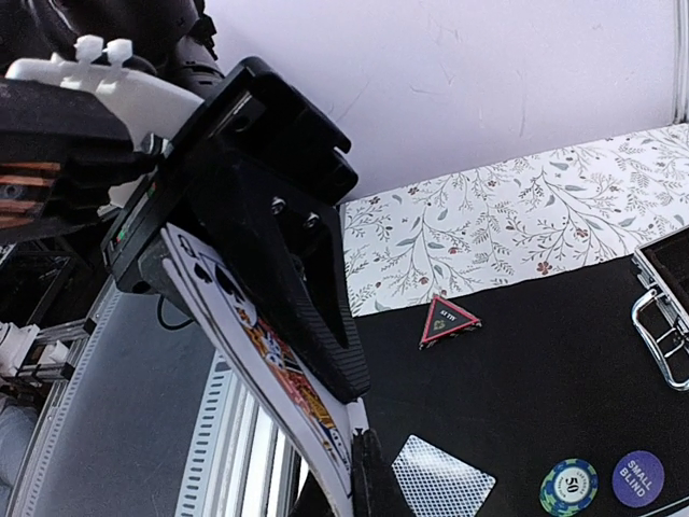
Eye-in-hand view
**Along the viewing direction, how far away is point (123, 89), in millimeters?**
85 mm.

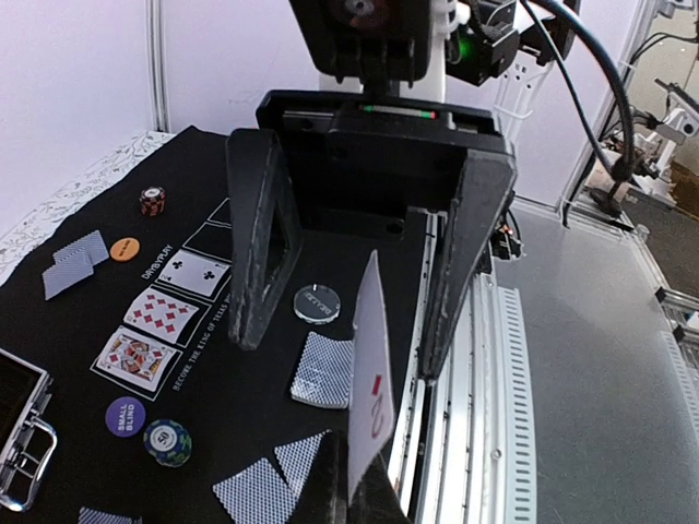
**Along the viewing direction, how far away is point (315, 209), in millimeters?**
173 mm.

